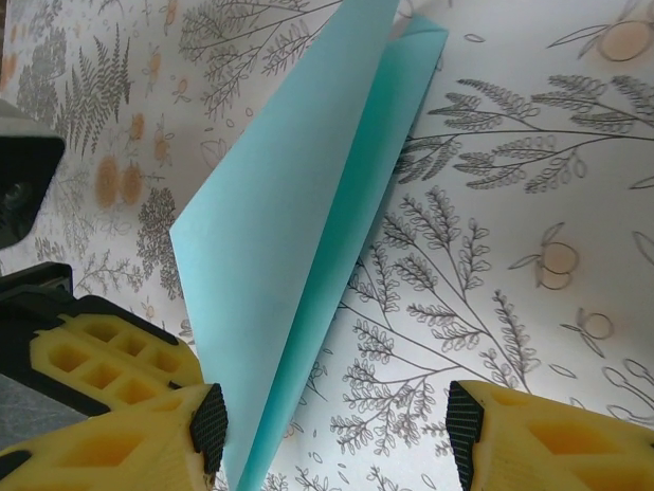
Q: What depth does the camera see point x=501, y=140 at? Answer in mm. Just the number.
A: 128
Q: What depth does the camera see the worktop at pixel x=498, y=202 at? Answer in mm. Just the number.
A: 127
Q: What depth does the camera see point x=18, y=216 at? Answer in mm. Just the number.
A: 134
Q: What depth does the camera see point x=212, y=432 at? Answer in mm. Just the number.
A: 86
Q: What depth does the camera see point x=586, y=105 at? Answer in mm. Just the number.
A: 113
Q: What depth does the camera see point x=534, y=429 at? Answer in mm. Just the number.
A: 70
